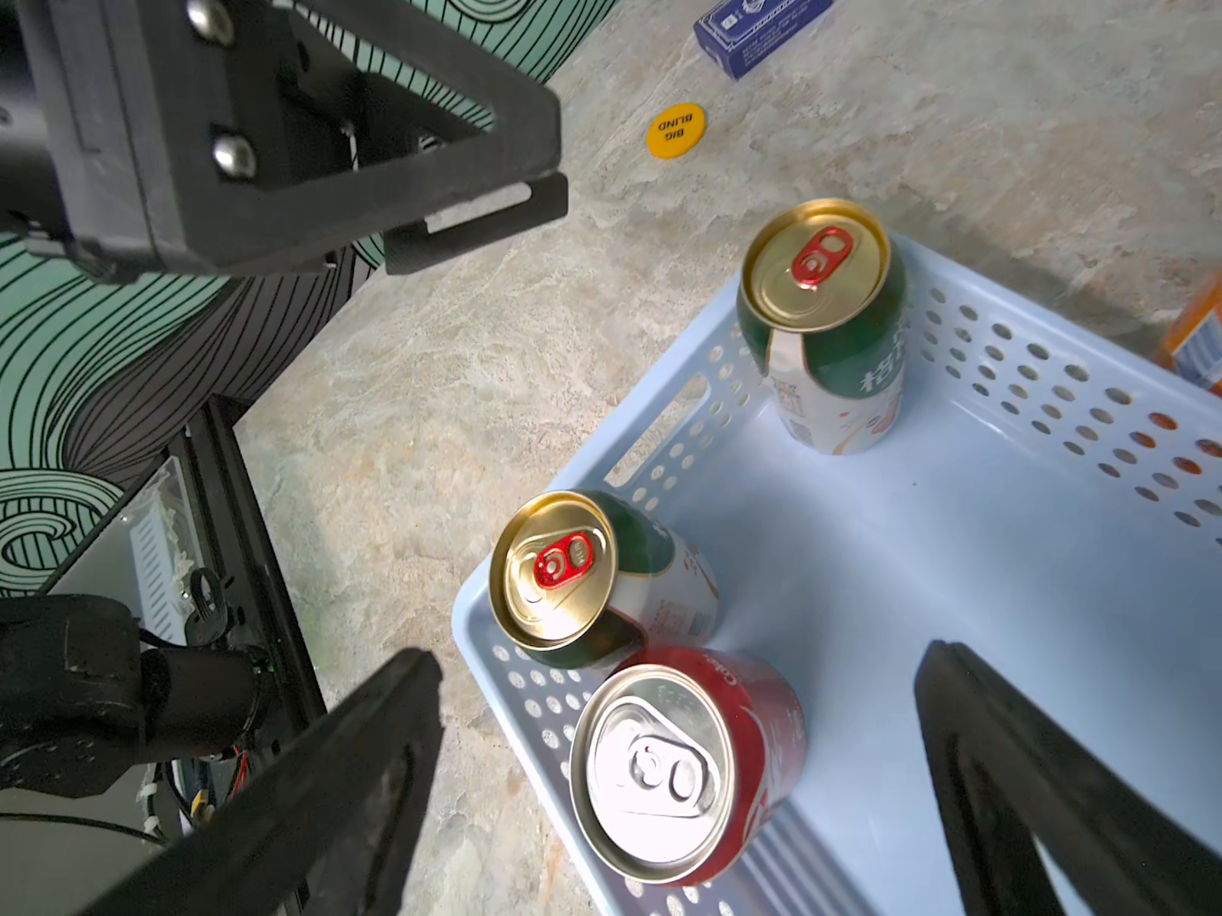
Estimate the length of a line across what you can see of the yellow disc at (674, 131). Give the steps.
Physical size ≈ 5.6 cm
Edge pixels: (652, 154), (699, 107)
Size in pixels = √((699 − 652)² + (154 − 107)²) = 66 px
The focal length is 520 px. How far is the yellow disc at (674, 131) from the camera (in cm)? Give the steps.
Distance = focal length × physical size ÷ size in pixels = 520 × 5.6 ÷ 66 = 44.1 cm
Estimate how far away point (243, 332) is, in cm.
52.4
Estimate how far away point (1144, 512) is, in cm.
21.5
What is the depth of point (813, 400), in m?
0.224
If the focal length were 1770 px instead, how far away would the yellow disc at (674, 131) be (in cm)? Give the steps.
Distance = focal length × physical size ÷ size in pixels = 1770 × 5.6 ÷ 66 = 150.2 cm
